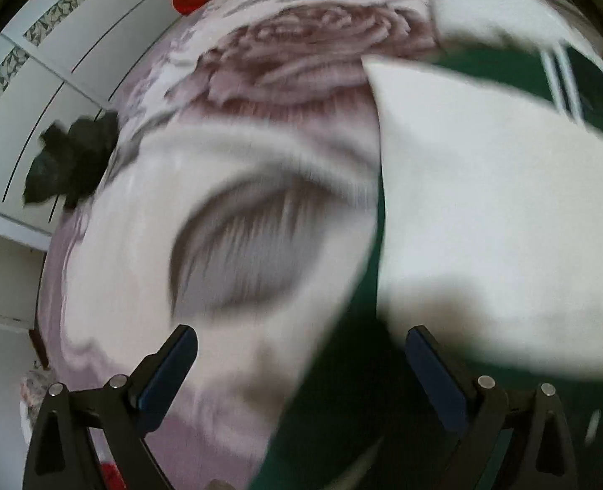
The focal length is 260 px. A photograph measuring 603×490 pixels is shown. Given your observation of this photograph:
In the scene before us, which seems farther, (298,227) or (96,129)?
(96,129)

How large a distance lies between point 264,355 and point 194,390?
0.080 m

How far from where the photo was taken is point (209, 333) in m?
0.198

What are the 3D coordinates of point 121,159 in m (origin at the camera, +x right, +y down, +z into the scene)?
(-0.308, -0.150, 0.344)

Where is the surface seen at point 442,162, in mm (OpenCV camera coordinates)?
(98, -58, 153)

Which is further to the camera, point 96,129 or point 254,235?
point 96,129

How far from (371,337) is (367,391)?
0.120 ft

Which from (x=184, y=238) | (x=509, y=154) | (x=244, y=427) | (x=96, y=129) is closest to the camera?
(x=509, y=154)

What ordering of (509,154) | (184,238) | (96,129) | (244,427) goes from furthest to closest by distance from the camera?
(96,129)
(184,238)
(244,427)
(509,154)

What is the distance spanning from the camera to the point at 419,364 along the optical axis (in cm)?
9.1

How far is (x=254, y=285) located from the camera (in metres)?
0.200

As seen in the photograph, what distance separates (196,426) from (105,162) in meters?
0.505

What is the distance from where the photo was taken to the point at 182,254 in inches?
9.03

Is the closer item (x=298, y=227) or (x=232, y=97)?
(x=298, y=227)

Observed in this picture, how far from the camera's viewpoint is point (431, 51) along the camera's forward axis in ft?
0.735

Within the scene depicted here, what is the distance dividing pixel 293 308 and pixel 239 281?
0.169 ft

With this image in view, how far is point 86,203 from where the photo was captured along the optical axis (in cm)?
39.2

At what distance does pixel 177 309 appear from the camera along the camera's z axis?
0.213 m

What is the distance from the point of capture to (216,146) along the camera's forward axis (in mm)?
252

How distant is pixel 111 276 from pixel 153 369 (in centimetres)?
27.7

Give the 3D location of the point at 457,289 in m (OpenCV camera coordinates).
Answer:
(0.092, 0.026, 0.129)

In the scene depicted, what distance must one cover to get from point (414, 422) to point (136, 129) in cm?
56.7

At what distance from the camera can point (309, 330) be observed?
0.178m
